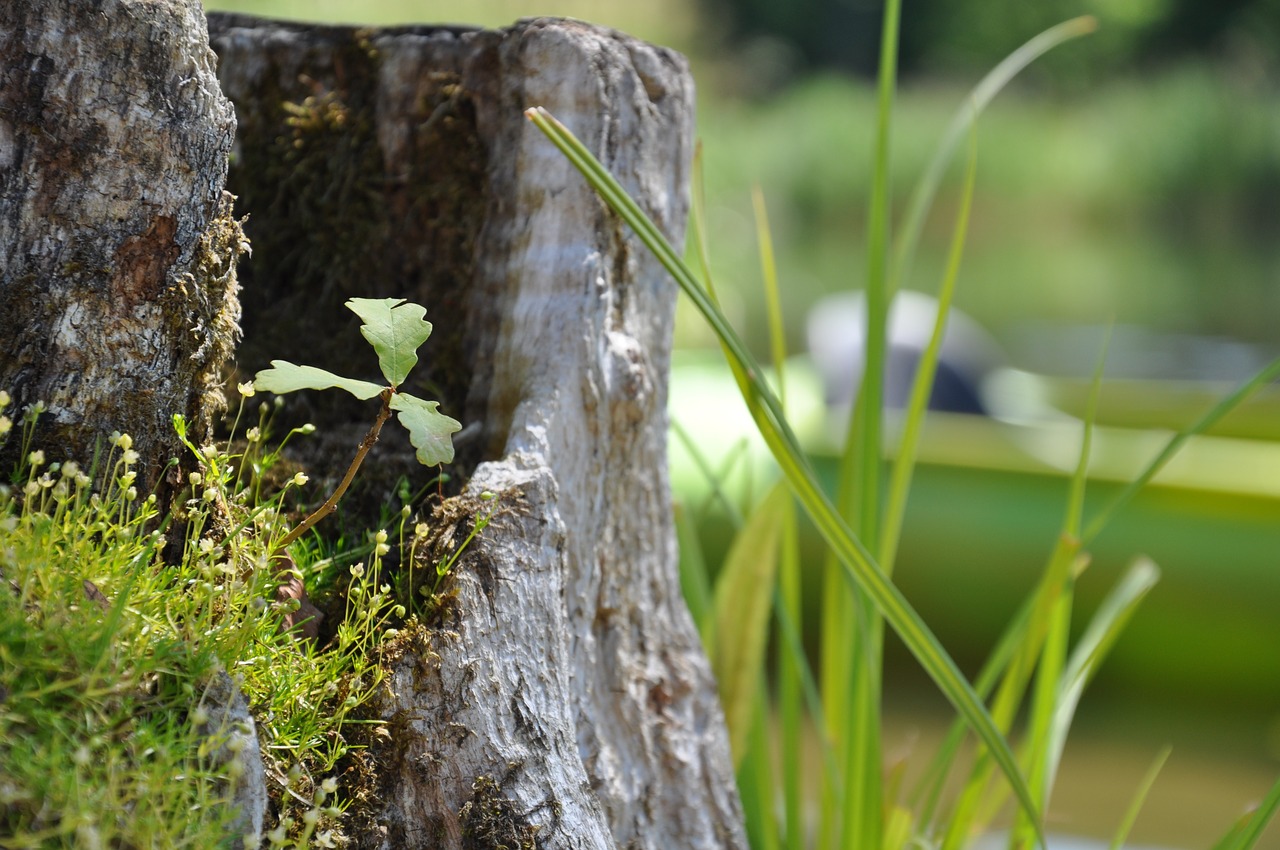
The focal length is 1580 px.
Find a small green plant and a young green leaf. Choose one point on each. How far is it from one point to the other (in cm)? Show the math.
Small green plant: at (394, 365), depth ≈ 47.7 cm
Young green leaf: at (310, 380), depth ≈ 45.5 cm
Offset in the image plane ≈ 2.2 cm
Depth offset = 47.7 - 45.5 = 2.2 cm
Distance = sqrt(offset in the image plane^2 + depth offset^2) = sqrt(2.2^2 + 2.2^2) = 3.1 cm
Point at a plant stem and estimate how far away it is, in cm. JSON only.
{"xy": [346, 478], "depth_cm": 46.7}
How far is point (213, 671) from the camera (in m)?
0.439
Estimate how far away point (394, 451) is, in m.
0.644
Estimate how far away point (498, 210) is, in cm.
67.2
